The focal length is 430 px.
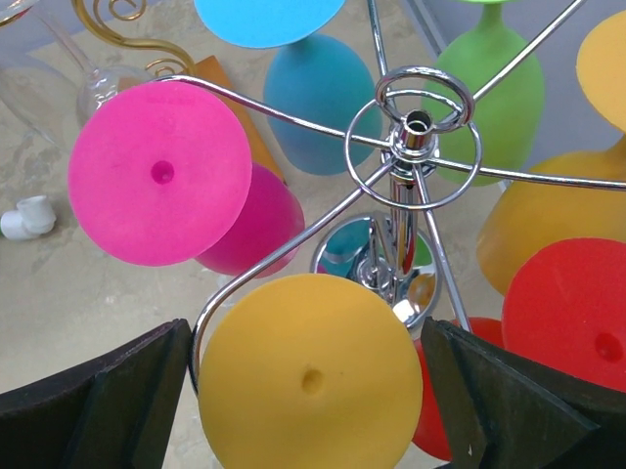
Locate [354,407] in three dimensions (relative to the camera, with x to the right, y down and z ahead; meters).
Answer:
(0.014, 0.057, 0.139)

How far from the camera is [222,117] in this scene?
169mm

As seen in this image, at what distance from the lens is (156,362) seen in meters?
0.118

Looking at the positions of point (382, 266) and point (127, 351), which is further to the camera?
point (382, 266)

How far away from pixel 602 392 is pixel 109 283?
1.744 feet

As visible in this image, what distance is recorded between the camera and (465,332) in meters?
0.124

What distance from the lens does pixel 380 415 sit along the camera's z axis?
0.454 feet

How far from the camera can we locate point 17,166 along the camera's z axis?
57.3 cm

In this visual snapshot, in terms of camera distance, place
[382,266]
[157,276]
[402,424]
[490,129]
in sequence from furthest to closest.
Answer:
[157,276] > [382,266] > [490,129] > [402,424]

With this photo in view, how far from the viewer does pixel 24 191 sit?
562mm

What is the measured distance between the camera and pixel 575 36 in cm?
38.6

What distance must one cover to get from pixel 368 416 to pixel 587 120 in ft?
1.305

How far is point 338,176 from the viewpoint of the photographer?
52.3cm

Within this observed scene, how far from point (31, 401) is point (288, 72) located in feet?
0.709

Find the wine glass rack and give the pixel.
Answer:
[411, 138]

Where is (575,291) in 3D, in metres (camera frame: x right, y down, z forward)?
(0.088, 0.019, 0.141)

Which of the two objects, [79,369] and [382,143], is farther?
[382,143]

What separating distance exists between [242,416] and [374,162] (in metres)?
0.425
